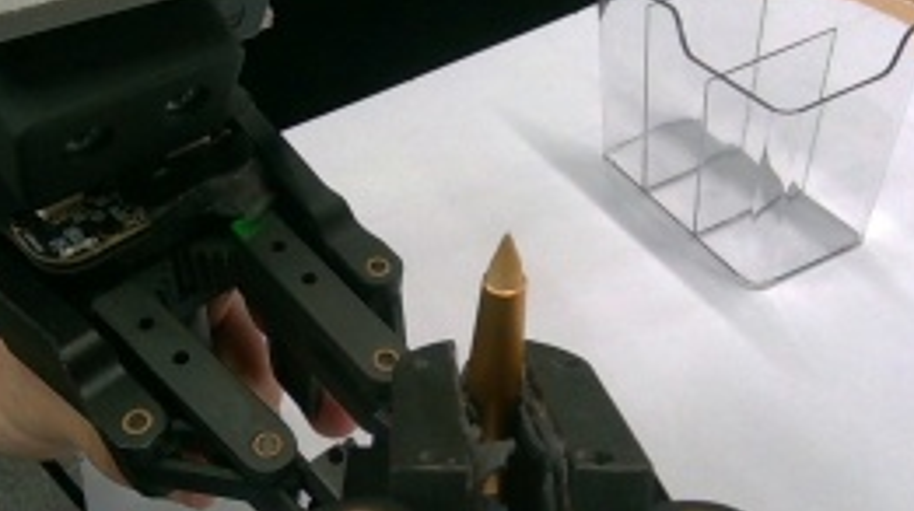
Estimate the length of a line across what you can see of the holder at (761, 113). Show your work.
Actual size ≈ 13.2 cm
Opposite edges: (604, 120), (901, 120)
Apparent size = 901 - 604 = 297 px
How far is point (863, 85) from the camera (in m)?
0.26
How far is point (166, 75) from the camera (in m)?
0.13
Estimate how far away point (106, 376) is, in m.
0.13
